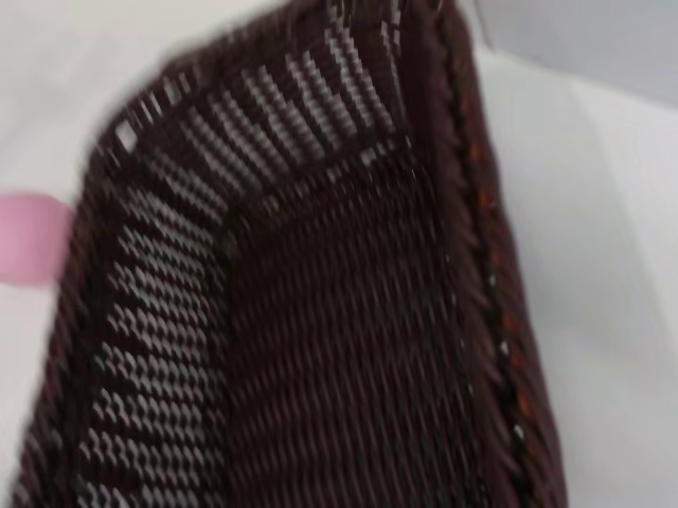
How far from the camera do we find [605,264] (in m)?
0.311

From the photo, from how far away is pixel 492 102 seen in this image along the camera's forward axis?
1.274 ft

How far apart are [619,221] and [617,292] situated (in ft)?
0.125

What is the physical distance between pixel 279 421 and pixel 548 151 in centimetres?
20.8

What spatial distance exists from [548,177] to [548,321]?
0.271ft

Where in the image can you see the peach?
(27, 238)

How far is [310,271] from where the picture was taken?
0.386 meters

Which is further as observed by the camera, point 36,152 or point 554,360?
point 36,152

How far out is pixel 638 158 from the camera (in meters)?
0.330

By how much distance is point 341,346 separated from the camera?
354mm

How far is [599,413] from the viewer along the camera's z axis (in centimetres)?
28.3

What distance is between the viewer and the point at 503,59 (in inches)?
15.58

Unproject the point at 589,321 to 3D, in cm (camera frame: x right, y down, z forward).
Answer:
(11.4, 3.1, 30.2)

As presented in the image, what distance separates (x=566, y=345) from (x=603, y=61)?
0.504 feet

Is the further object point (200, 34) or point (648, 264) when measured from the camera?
point (200, 34)

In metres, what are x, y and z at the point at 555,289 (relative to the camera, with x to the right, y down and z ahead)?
(0.103, 0.017, 0.316)

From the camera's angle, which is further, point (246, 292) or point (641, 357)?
point (246, 292)

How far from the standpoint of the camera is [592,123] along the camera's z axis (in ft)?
1.149

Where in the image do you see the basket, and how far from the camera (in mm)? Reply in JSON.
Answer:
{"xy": [339, 348], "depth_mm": 354}
